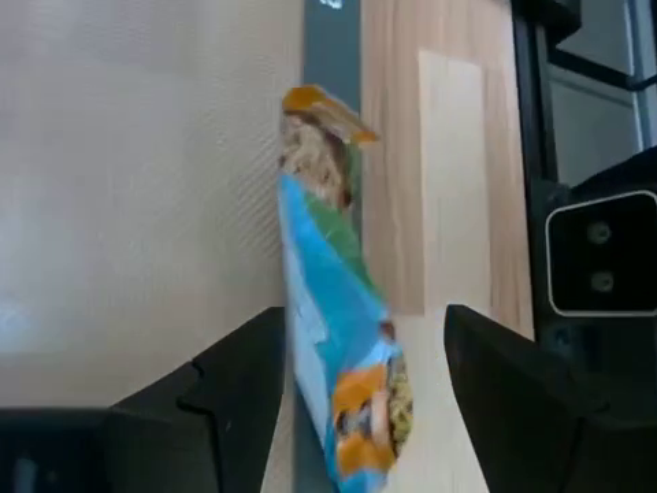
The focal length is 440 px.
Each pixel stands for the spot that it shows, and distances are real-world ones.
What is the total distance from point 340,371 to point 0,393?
8.7 cm

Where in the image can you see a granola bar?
(333,315)

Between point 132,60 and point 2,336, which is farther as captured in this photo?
point 132,60

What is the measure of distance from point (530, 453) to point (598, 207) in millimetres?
126

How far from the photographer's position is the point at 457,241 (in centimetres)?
17.5

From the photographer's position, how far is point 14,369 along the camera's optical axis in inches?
4.51

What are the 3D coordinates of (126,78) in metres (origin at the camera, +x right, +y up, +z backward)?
(-0.063, 0.052, -0.137)

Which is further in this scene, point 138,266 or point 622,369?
point 622,369

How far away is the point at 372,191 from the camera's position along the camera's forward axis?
0.538 ft

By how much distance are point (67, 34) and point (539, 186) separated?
0.18m

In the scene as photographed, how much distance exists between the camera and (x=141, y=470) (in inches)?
1.60

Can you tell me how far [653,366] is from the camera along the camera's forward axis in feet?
0.49

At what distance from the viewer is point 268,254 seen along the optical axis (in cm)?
14.5

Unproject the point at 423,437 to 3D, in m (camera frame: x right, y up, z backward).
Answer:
(0.034, -0.068, -0.155)

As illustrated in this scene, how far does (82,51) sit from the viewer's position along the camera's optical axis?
0.13 m

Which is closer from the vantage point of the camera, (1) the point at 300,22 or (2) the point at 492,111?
(1) the point at 300,22

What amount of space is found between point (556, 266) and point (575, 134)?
7.5 cm

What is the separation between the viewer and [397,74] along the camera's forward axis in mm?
178
